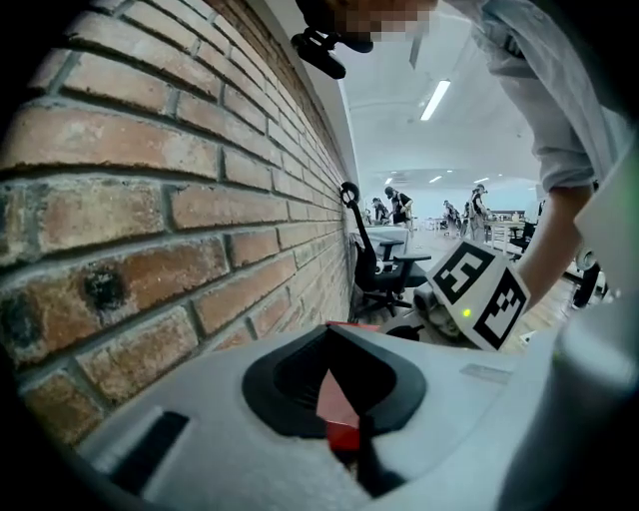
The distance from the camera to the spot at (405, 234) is 57 inches.
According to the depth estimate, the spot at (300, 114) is 16 inches from the camera.
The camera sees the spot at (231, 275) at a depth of 7 inches.
